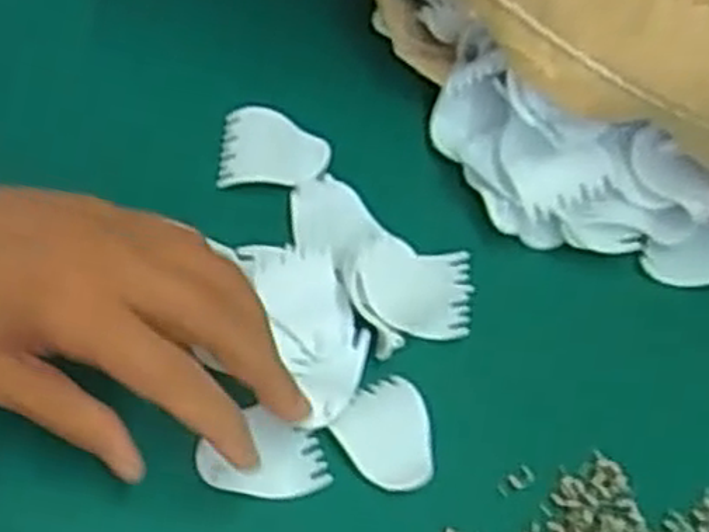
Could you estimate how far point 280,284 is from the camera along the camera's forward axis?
37.9cm

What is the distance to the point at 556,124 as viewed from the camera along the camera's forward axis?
0.42m

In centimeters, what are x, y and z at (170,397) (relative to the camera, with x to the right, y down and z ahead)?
(-6.0, 4.3, 30.1)

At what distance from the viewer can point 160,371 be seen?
298mm

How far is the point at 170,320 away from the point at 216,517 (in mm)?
86

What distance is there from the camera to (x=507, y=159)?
43.7 centimetres

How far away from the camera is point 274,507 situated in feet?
1.17

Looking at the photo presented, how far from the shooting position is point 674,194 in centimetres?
44.7

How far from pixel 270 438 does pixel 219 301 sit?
7.0cm

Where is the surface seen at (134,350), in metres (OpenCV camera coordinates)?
(-0.070, 0.026, 0.295)

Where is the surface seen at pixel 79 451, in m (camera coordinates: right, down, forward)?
(-0.099, 0.067, 0.329)

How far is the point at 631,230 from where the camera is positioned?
17.57 inches

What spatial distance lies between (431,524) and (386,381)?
60 mm

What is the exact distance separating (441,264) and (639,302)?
86 millimetres

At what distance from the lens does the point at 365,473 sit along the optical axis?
1.213ft

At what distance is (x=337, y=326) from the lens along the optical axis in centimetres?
38.6
